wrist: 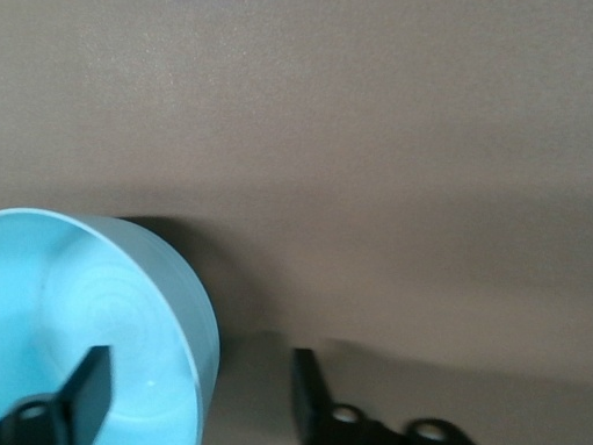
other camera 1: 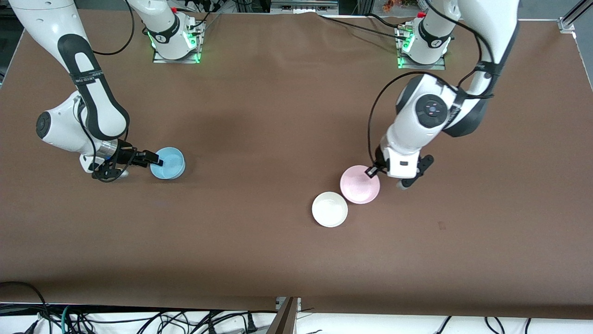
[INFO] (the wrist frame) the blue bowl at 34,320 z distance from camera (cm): 21
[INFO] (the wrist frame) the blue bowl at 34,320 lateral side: left
